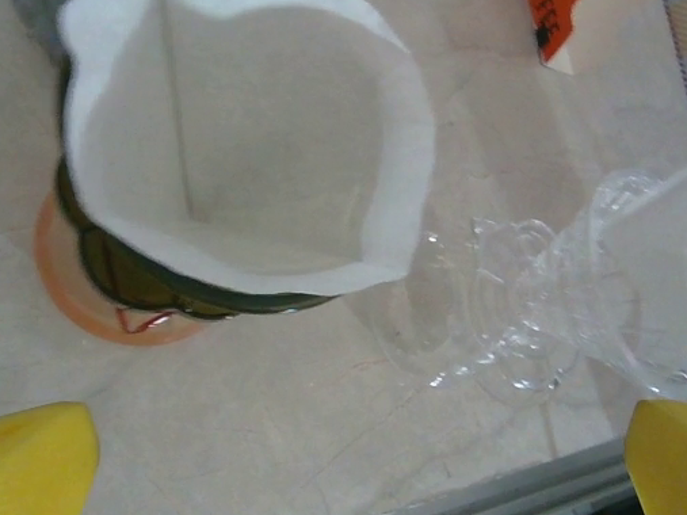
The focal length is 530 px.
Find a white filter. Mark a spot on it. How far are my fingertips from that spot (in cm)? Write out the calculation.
Where the fingertips would meet: pixel (361, 429), depth ≈ 9.3 cm
White filter: pixel (248, 134), depth ≈ 19.0 cm
Ahead = object depth − fingertip depth = 19.0 − 9.3 = 9.7 cm
Right of the fingertips ≈ -3.9 cm
Down from the fingertips ≈ -6.8 cm
Total distance = √(ahead² + right² + down²) = √(9.7² + (-3.9)² + (-6.8)²) = 12.5 cm
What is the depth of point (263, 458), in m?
0.295
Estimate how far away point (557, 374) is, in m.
0.448
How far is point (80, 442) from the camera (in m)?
0.088
